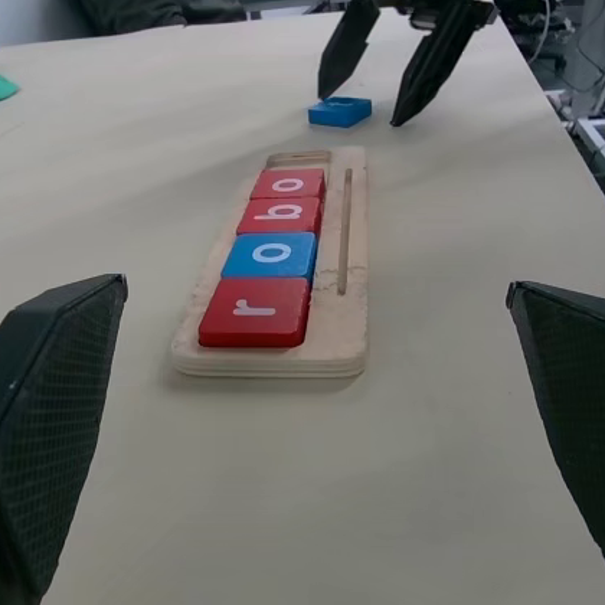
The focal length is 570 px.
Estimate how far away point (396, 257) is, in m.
0.225
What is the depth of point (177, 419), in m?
0.166
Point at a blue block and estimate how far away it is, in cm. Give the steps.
Location: (270, 255)
Opposite edges: (230, 254), (314, 255)
Span in the image = sqrt((314 - 230)^2 + (255 - 254)^2) = 84 px
Real span: about 3.3 cm
Distance from the camera = focal length * real span / span in the image = 570 * 3.3 / 84 = 22.4 cm
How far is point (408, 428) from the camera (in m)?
0.154
